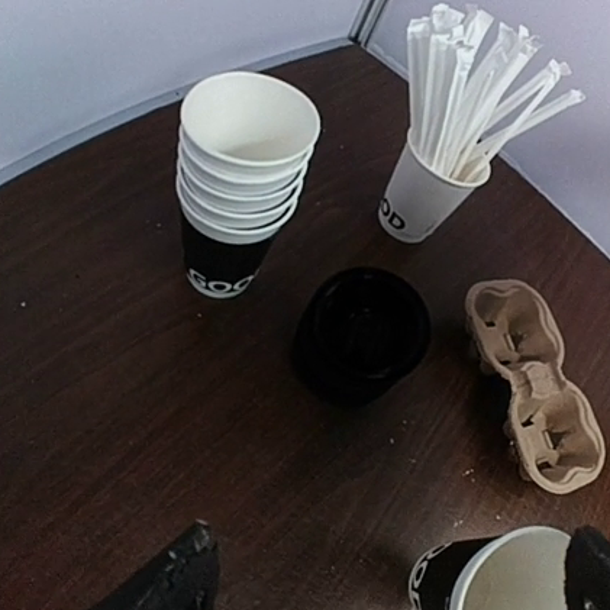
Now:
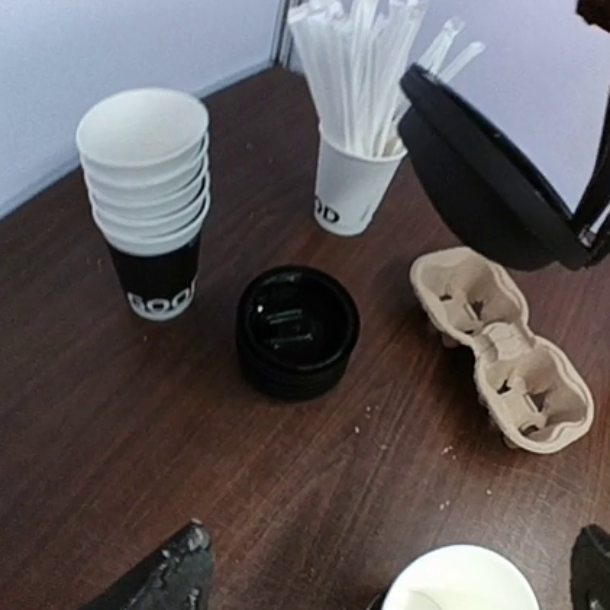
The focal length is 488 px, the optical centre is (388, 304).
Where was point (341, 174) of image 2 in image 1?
[417, 186]
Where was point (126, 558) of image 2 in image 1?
[158, 534]
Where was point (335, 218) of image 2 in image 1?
[400, 225]
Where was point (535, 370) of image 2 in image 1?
[558, 410]
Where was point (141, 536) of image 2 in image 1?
[175, 515]
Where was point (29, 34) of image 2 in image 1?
out of view
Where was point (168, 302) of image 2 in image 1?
[231, 285]
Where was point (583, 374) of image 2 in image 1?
[599, 423]
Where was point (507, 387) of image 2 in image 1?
[531, 422]
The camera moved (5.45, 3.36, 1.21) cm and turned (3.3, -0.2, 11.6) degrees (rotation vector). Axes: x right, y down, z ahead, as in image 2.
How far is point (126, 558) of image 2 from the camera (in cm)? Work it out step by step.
In image 1: (158, 534)
Lens distortion: too large to triangulate
Depth ≈ 26.7 cm
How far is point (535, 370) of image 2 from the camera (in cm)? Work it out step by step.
In image 1: (558, 410)
Lens distortion: too large to triangulate
Depth ≈ 43.8 cm
